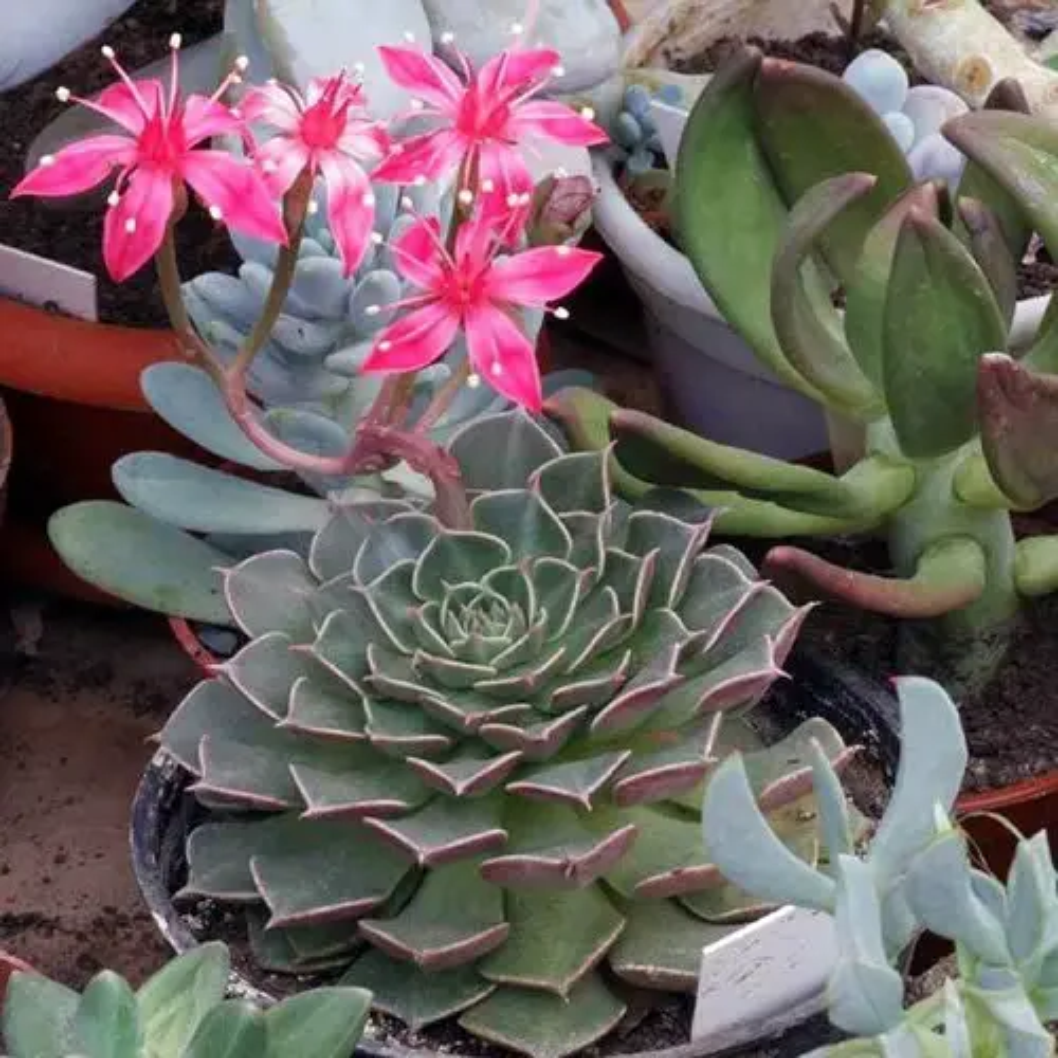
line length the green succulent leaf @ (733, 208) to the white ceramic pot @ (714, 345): 2 inches
